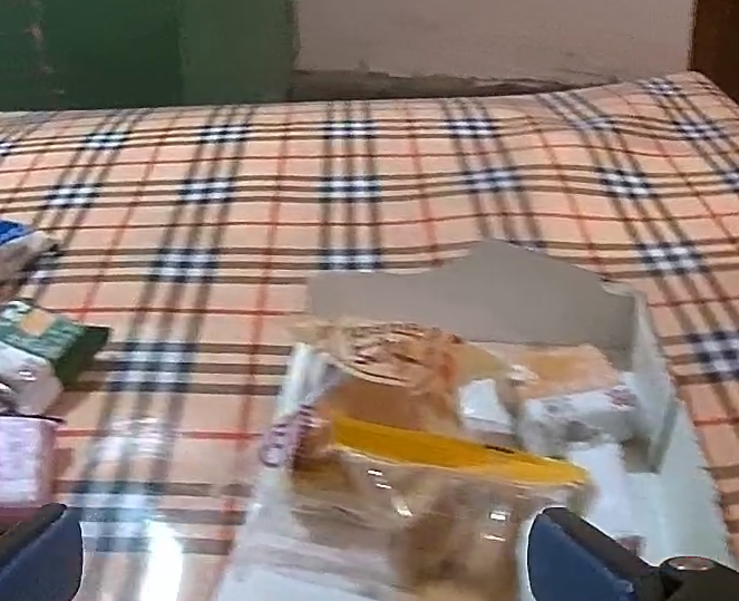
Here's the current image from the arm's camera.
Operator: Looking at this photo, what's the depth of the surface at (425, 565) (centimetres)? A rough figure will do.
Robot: 24cm.
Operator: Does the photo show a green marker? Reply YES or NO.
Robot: NO.
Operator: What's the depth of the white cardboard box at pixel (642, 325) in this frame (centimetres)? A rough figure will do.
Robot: 38cm.
